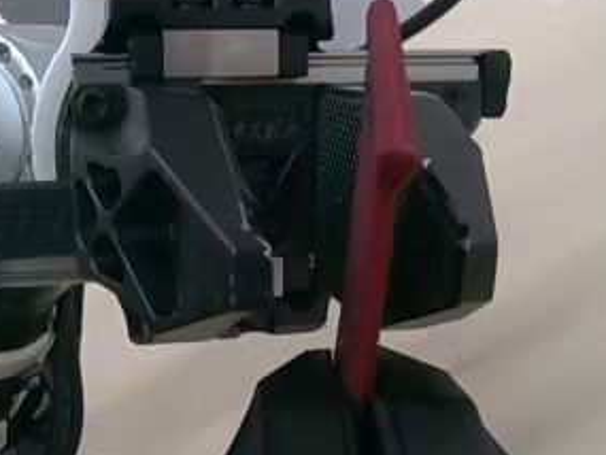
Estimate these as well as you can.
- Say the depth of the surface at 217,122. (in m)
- Roughly 0.129 meters
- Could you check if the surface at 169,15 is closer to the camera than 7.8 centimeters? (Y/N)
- N
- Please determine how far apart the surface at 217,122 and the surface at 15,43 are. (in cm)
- Roughly 12.6 centimeters
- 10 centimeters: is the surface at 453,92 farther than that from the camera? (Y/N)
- Y
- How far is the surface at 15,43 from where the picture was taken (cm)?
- Roughly 23.1 centimeters
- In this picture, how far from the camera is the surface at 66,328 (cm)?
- Roughly 30.2 centimeters
